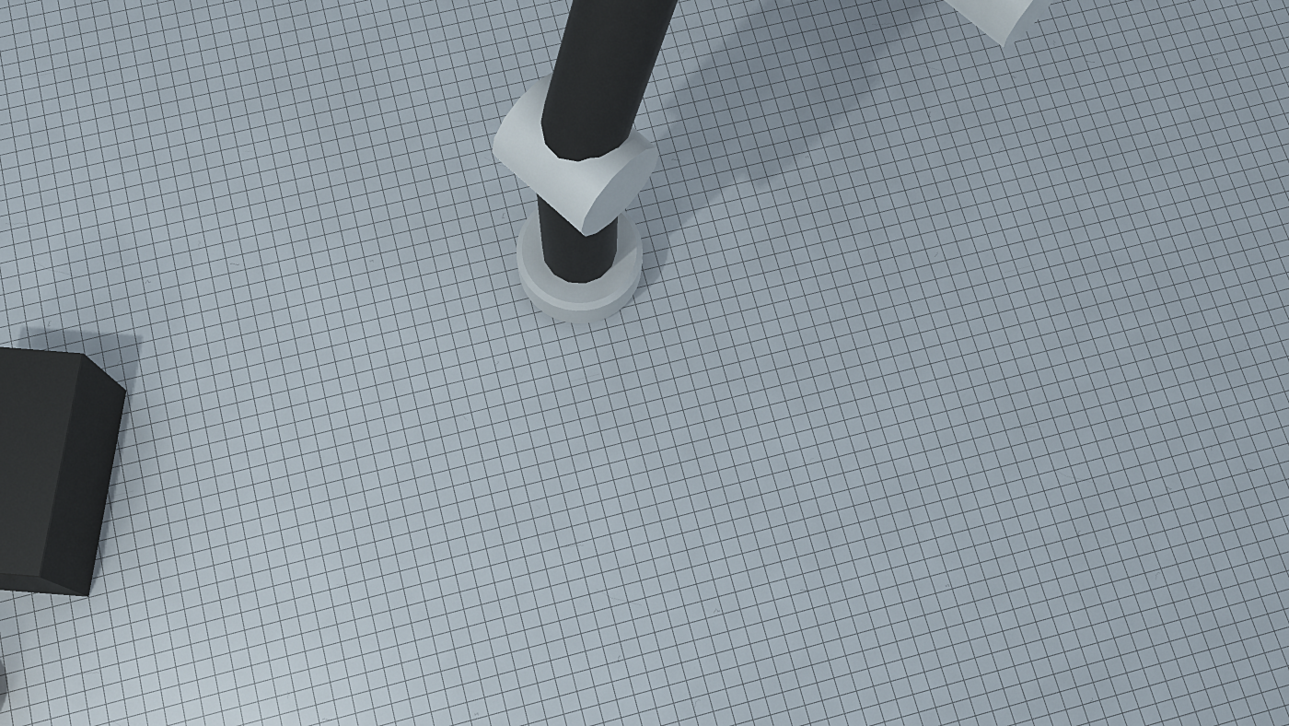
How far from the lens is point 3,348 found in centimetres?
89.3

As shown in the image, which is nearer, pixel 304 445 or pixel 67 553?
pixel 67 553

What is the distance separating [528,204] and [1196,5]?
520 mm

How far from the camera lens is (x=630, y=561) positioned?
953mm

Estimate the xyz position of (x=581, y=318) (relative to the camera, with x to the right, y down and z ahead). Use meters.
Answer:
(-0.043, -0.030, 0.985)

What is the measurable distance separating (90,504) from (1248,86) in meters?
0.86

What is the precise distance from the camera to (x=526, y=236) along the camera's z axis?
3.212 feet

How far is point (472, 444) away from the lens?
0.97m

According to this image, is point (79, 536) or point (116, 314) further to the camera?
point (116, 314)

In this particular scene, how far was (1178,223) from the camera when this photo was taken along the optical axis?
3.391ft

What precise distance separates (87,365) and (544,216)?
0.980ft

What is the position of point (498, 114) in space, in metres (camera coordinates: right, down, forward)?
(-0.104, -0.178, 1.042)

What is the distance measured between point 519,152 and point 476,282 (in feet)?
0.68

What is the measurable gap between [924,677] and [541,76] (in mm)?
496

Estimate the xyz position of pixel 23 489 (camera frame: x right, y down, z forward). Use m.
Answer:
(-0.370, 0.075, 0.868)

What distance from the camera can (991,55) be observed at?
42.04 inches

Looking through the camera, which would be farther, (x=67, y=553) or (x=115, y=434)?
(x=115, y=434)

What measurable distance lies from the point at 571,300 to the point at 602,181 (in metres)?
0.18

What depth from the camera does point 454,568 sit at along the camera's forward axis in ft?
3.11

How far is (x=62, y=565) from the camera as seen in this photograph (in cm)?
88.7

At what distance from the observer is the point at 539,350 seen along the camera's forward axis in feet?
3.26
